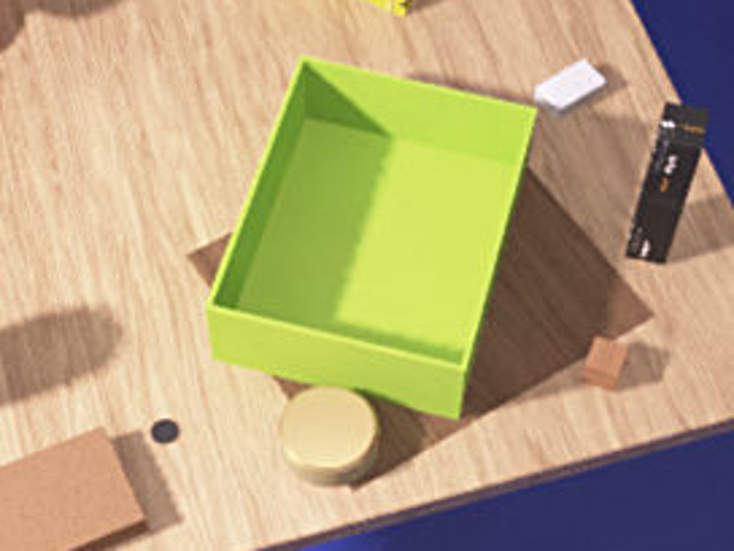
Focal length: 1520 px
Give the depth of the box seen at (667, 182) relative to the camera. Report lengths in centimetres. No need to be exact. Number only. Answer: 132
Can you tell if the surface at (627, 63) is closer to the camera than the can seen at (327, 436)? Write 1 for yes and 0 for no. Answer: 0
Please report the distance between the lens and the surface at (90, 433). Report lengths in centimetres. No need to be exact. Number only. Answer: 129
What's the distance to the bin seen at (373, 236) from the camera position, in centimetres? No need to be exact. Number only. Answer: 143
